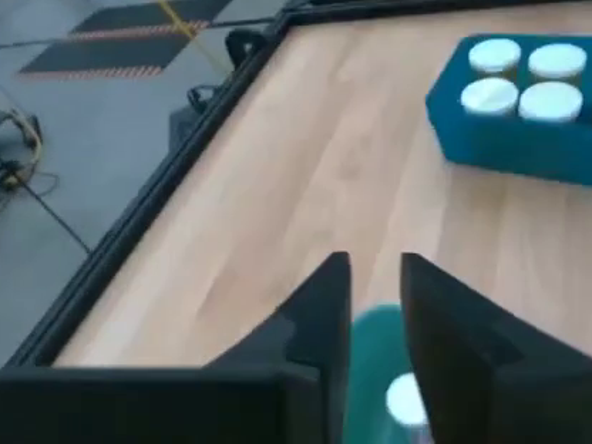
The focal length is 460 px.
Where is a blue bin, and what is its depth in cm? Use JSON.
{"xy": [582, 154], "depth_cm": 34.8}
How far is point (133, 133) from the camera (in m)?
2.328
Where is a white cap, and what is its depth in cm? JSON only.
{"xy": [551, 98], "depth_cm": 35.9}
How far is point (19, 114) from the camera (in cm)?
271.4
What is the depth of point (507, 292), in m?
0.331
